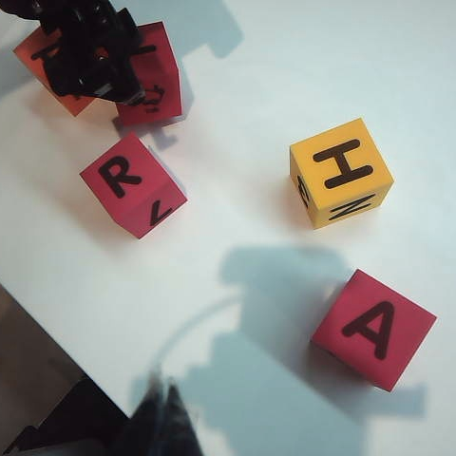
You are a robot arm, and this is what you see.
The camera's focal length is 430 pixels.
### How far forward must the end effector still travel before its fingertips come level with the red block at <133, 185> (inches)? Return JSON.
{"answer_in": 8.4}

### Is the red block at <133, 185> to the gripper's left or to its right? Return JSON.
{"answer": "left"}

